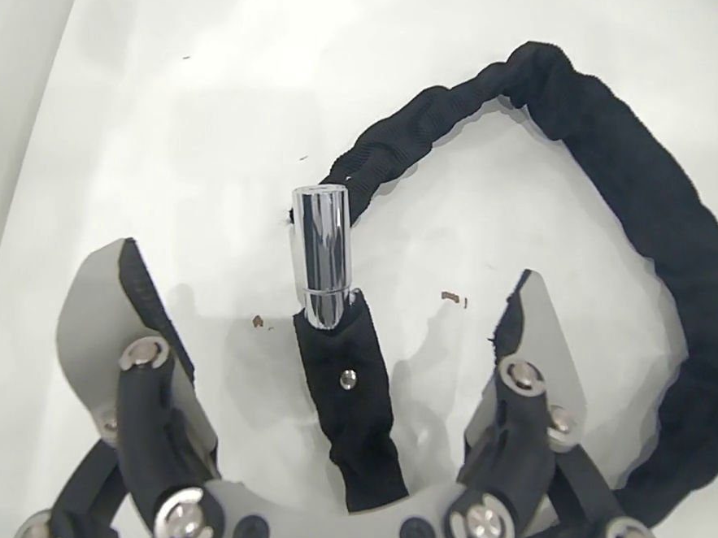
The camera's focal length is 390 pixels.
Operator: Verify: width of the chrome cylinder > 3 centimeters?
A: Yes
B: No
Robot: B
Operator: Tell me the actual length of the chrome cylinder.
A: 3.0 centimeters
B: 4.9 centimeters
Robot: B
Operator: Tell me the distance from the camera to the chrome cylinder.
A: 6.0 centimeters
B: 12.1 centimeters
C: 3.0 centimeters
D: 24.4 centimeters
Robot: B
